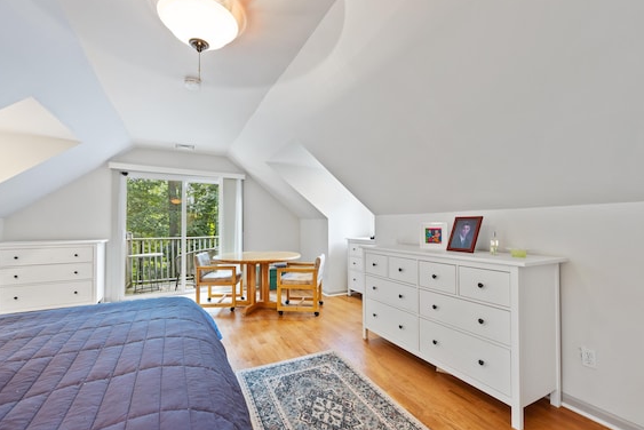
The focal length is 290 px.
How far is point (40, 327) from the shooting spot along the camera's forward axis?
1.38 metres

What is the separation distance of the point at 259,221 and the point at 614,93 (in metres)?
4.74

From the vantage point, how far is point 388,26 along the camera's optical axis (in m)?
1.53

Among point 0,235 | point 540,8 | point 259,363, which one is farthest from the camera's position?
point 0,235

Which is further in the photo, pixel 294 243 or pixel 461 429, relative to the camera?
pixel 294 243

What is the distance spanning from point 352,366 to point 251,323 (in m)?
1.50

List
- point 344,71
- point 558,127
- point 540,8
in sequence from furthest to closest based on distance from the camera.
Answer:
point 344,71, point 558,127, point 540,8

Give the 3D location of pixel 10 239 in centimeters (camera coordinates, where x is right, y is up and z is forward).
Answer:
(-379, -30, 360)

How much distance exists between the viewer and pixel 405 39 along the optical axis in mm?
1564

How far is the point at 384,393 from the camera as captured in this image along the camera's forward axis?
1.93 m

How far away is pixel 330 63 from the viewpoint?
1975 mm

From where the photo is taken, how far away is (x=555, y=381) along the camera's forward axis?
178 cm

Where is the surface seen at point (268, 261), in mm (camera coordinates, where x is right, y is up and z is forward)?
(-667, -579, 3646)

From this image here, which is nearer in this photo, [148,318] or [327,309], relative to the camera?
[148,318]

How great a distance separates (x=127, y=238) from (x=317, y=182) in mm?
2963

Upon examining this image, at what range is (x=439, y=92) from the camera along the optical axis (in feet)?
5.69

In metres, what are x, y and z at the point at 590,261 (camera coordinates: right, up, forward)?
(1.58, -0.27, 1.70)

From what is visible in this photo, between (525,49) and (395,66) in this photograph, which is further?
(395,66)

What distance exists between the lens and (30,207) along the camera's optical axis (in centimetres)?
371

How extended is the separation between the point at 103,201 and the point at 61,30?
3042 millimetres

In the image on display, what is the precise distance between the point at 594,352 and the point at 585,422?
393 millimetres

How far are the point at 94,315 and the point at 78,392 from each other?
87cm

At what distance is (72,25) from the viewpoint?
5.61 feet
